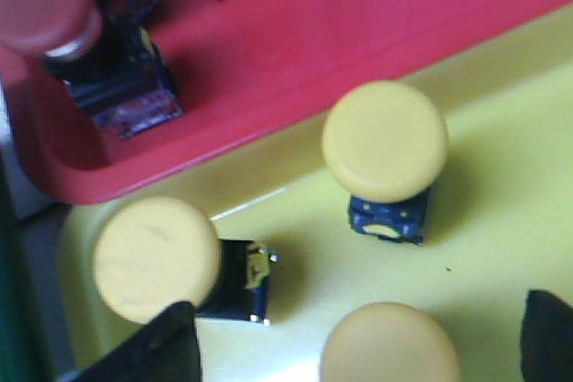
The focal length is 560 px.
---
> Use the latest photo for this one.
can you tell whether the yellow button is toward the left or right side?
right
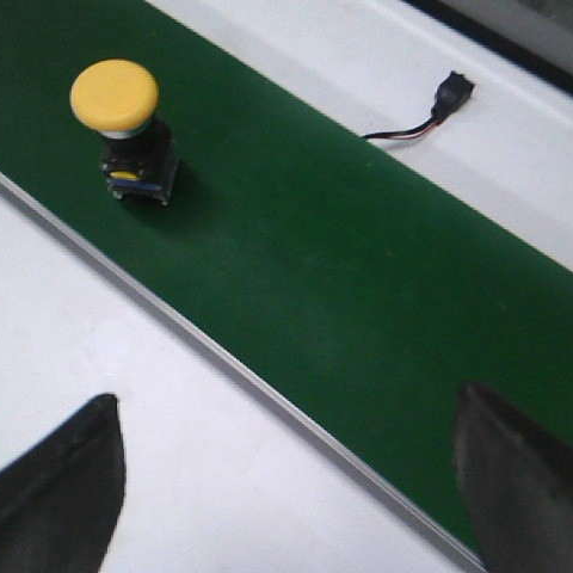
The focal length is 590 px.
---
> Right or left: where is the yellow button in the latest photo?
left
